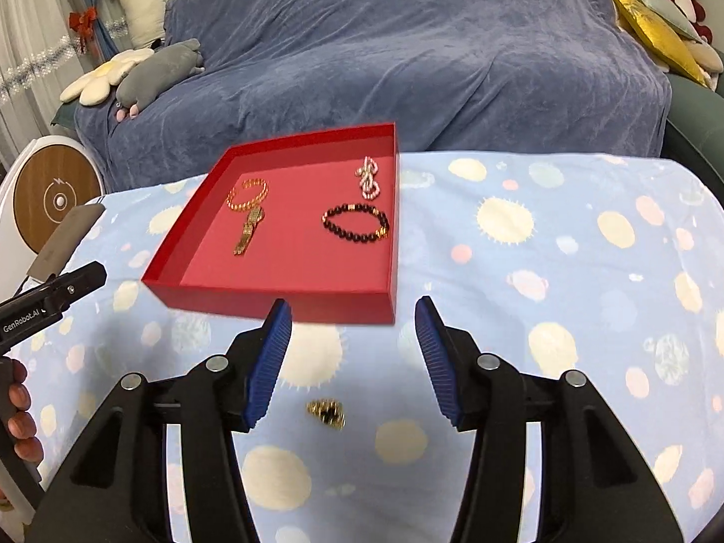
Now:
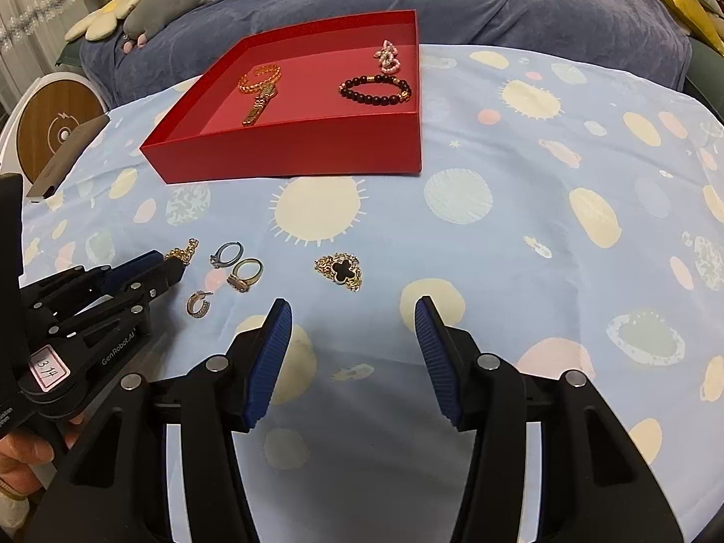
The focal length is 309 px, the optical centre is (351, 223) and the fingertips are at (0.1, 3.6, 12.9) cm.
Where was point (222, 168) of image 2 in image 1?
[218, 309]
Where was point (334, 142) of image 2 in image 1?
[317, 306]
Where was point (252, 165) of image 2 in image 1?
[245, 312]
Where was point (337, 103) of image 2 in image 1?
[320, 235]
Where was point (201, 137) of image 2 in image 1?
[197, 289]
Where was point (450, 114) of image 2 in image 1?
[425, 250]
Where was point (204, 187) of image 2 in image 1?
[205, 321]
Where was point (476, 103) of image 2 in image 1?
[451, 234]
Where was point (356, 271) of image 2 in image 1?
[339, 414]
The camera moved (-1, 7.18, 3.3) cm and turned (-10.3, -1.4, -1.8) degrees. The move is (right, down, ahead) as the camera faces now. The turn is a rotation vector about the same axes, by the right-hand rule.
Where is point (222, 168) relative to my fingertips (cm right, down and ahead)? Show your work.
Same point in image 1: (218, 309)
Lens distortion: too large to triangulate
Depth by eye ≈ 23.3 cm
Right of the camera ≈ -10.5 cm
Down from the camera ≈ -4.4 cm
From the fingertips = (right, down, depth) − fingertips = (-10.5, -4.4, 23.3) − (0.1, 3.6, 12.9) = (-10.6, -8.0, 10.4) cm
Is that point where the fingertips would close? no
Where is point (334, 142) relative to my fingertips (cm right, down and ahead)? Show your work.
Same point in image 1: (317, 306)
Lens distortion: small
Corrected for the turn = (317, 306) rotated by (10.3, 1.4, 1.8) degrees = (324, 248)
Parallax in y = 248 − 142 = 106 px
Pixels from centre = 248 − 223 = 25 px
Depth = (focal length × move down − pixels from centre × move ahead) / parallax = (309 × 7.18 − 25 × 3.3) / 106 = (2218.62 − 82.5) / 106 = 2136.12 / 106 = 20.2 cm
Right of the camera = (x − centre x) × depth / focal length = (334 − 351) × 20.2 / 309 = -1.1 cm
Down from the camera = (y − centre y) × depth / focal length = (142 − 223) × 20.2 / 309 = -5.3 cm
From the fingertips = (right, down, depth) − fingertips = (-1.1, -5.3, 20.2) − (0.1, 3.6, 12.9) = (-1.2, -8.9, 7.3) cm
Is that point where the fingertips would close? no
